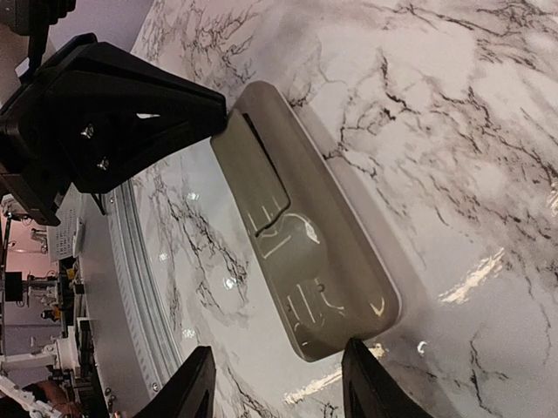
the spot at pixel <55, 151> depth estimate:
111 millimetres
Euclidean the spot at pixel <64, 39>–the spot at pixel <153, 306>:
564 millimetres
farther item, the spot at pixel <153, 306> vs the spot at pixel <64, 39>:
the spot at pixel <64, 39>
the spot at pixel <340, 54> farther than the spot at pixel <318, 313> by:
25 millimetres
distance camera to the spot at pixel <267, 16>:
170 millimetres
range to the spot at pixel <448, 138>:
89 millimetres
